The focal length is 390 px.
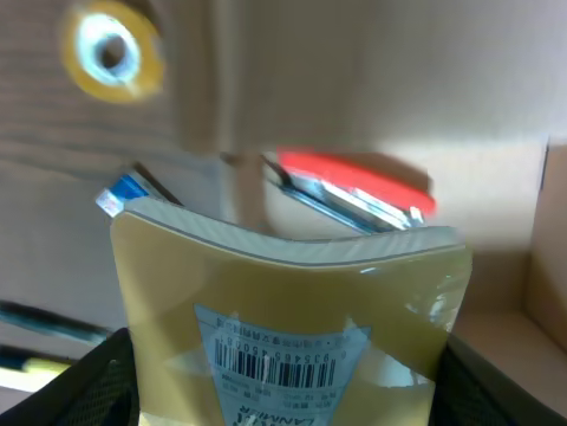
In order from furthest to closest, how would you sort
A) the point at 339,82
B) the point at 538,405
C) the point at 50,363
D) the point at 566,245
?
1. the point at 50,363
2. the point at 566,245
3. the point at 339,82
4. the point at 538,405

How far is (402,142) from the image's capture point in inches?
5.84

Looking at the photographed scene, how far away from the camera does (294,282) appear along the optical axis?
68 millimetres

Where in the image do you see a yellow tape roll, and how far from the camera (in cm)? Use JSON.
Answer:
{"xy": [111, 50], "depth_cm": 22.6}

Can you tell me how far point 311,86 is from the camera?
5.67 inches

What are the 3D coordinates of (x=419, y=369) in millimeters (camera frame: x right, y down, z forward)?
(28, 32, 78)

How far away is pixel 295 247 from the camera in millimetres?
72

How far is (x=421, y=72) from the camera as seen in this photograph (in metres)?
0.141

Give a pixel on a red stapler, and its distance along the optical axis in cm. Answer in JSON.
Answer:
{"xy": [353, 188], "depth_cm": 25.1}

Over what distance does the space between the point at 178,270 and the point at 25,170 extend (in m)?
0.253

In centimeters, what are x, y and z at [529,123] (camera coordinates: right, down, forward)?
(9.2, -3.4, 14.4)

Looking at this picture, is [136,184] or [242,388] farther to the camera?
[136,184]

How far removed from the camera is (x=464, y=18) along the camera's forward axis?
135mm

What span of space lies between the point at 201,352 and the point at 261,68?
0.346 ft

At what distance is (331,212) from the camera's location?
260 mm

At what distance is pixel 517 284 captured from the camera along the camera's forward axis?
26.9cm

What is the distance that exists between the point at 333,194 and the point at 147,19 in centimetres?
15.4

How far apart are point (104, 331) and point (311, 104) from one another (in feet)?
0.839
